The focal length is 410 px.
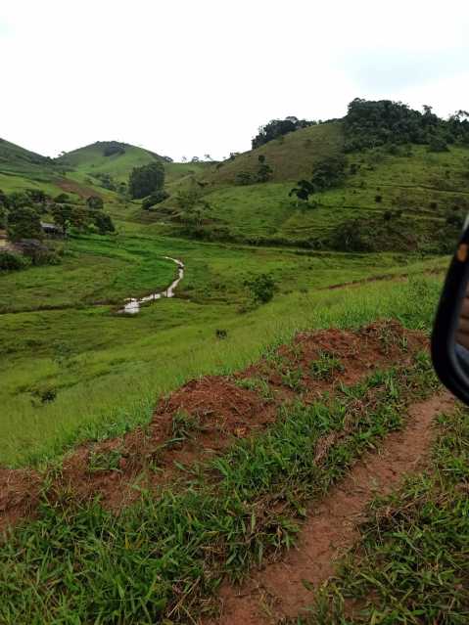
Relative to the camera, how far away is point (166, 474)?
3.32 m

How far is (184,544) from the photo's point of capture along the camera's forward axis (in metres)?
2.64

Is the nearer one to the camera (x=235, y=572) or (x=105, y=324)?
(x=235, y=572)

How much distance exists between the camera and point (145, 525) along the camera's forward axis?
276 centimetres

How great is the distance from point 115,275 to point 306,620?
160 feet

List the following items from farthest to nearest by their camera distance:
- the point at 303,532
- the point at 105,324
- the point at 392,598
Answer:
the point at 105,324
the point at 303,532
the point at 392,598

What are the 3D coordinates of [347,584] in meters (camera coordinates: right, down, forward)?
(0.63, 1.52, 2.30)

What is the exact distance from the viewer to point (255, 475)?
10.2ft

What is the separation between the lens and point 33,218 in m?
60.1

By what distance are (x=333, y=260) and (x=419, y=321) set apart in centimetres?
5043

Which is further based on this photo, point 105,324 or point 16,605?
point 105,324

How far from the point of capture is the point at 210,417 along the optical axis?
3863 mm

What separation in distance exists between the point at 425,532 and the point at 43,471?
290 centimetres

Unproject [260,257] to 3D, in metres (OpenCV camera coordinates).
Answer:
(3.71, -7.70, 57.91)

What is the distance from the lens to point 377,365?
15.8 ft

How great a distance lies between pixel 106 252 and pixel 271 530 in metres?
61.1

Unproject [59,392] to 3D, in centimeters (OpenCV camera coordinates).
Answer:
(-726, 332, 1708)

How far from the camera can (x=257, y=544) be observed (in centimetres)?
260

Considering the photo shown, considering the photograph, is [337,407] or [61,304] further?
[61,304]

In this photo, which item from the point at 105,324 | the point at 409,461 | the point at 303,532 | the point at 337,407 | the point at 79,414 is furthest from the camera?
the point at 105,324

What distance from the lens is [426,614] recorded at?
2066mm

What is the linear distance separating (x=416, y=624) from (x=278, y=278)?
143 feet

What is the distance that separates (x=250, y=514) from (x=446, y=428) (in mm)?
1917
